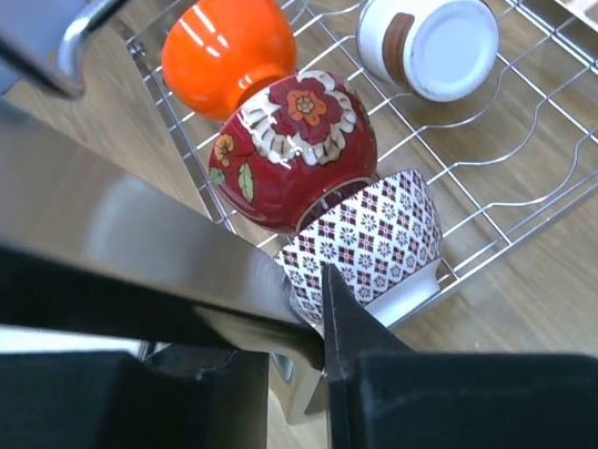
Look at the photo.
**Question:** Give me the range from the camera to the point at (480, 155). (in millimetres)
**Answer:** approx. 343 millimetres

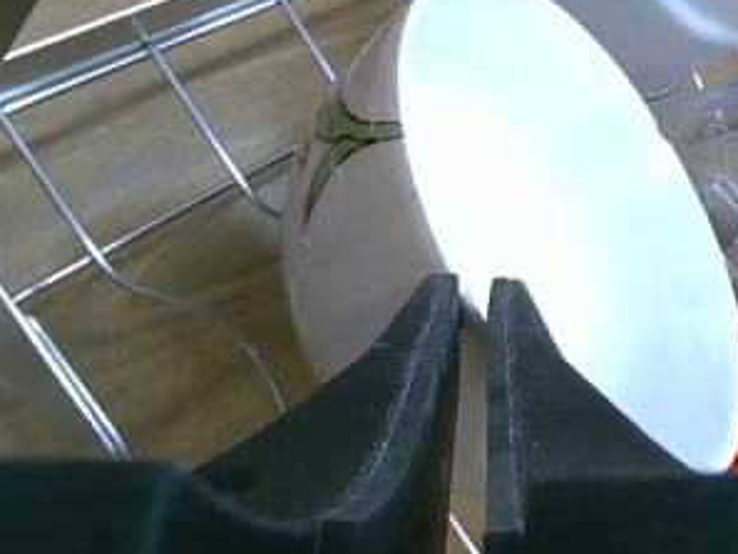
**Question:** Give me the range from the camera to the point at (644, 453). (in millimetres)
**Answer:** approx. 82 millimetres

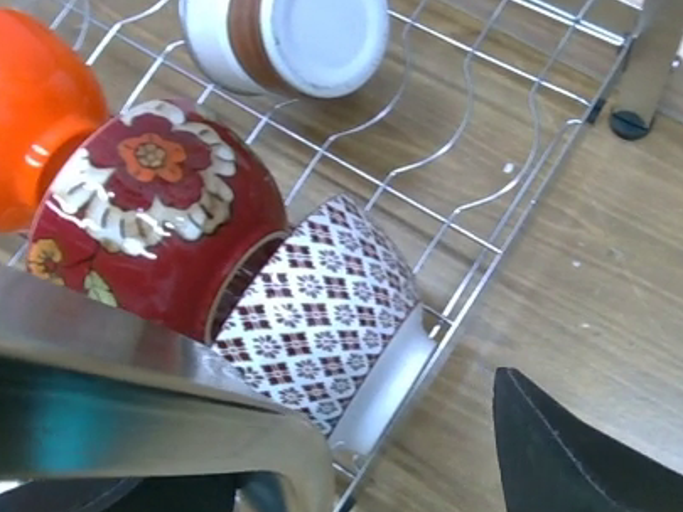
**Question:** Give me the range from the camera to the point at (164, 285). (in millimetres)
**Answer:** approx. 246 millimetres

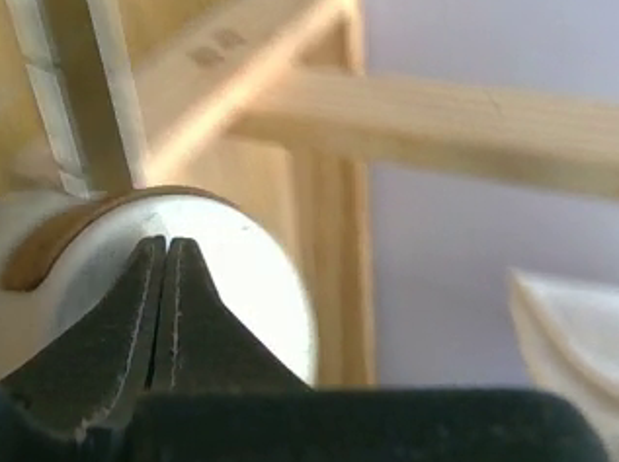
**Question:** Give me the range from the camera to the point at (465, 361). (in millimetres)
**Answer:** approx. 588 millimetres

